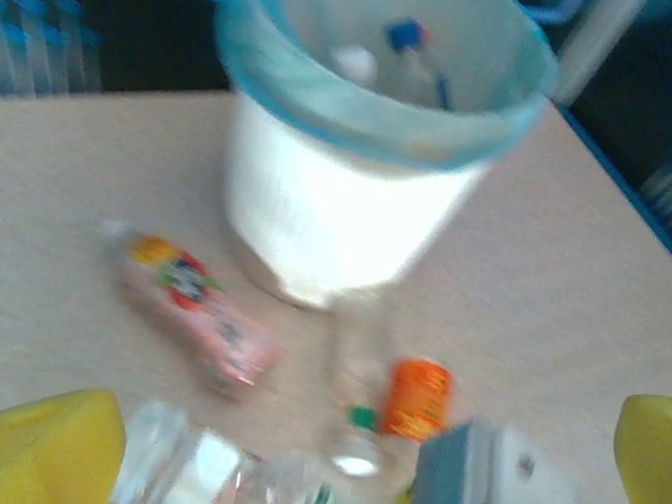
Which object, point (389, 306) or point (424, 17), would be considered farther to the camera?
point (389, 306)

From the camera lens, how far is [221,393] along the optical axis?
511mm

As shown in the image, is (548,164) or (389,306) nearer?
(389,306)

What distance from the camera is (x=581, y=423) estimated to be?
605 millimetres

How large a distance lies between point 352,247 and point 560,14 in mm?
634

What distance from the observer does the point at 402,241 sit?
1.631 ft

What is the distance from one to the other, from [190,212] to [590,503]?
519mm

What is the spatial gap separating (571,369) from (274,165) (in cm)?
43.2

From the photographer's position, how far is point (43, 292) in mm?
535

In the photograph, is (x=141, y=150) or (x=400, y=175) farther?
(x=141, y=150)

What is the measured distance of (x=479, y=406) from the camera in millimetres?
586

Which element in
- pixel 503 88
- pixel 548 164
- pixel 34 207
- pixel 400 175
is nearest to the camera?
pixel 400 175

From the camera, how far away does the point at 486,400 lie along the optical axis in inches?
23.27

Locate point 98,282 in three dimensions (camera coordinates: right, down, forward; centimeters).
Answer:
(-23.3, 2.9, 55.5)

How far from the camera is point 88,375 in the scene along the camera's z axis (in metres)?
0.504

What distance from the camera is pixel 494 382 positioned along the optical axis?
0.608m

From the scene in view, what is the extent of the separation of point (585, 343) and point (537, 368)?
8.7 centimetres

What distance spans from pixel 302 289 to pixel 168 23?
362 millimetres

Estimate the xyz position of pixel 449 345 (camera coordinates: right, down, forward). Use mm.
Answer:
(127, 103, 620)

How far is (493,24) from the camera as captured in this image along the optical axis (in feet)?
1.648

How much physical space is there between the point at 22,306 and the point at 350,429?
32.1 cm

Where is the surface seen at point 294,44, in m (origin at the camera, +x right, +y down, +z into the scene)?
(-0.028, -0.136, 0.359)

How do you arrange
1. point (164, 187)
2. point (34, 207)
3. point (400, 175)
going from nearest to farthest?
point (400, 175)
point (34, 207)
point (164, 187)
